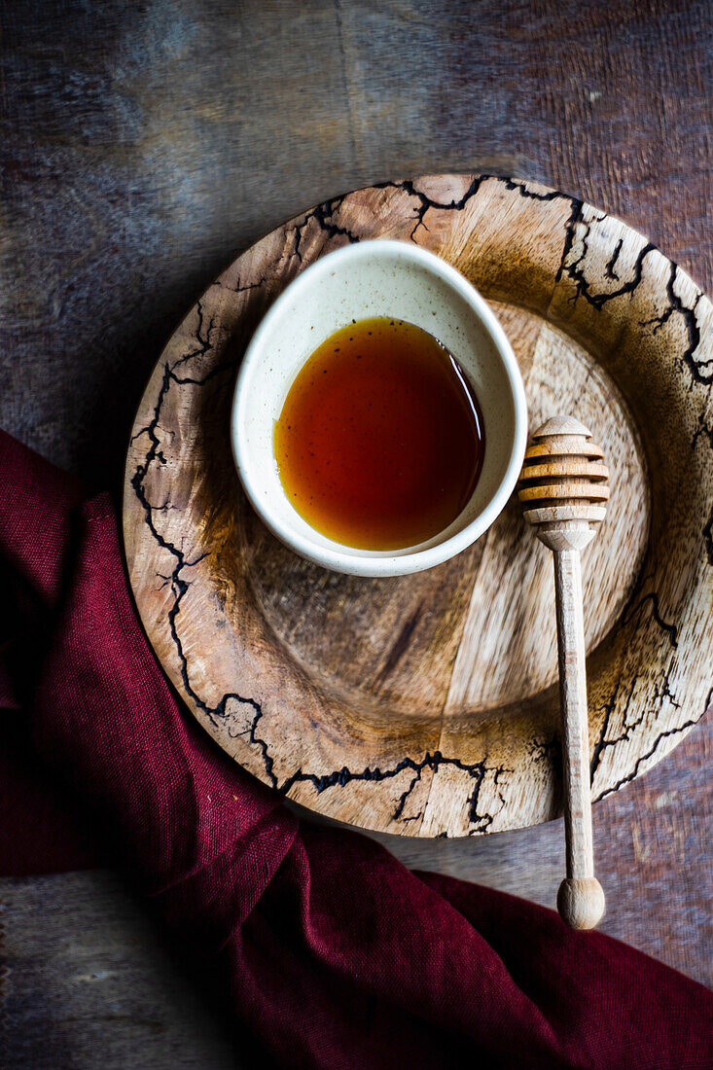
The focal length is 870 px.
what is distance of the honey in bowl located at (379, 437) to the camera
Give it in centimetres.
28.9 centimetres.
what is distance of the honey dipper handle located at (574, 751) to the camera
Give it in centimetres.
27.0 centimetres.
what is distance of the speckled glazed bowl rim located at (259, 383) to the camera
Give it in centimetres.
27.3 centimetres.
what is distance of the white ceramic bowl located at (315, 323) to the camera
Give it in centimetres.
28.0 centimetres.
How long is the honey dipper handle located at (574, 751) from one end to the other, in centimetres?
11.8 centimetres.
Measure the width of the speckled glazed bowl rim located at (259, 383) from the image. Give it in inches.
3.4 inches.
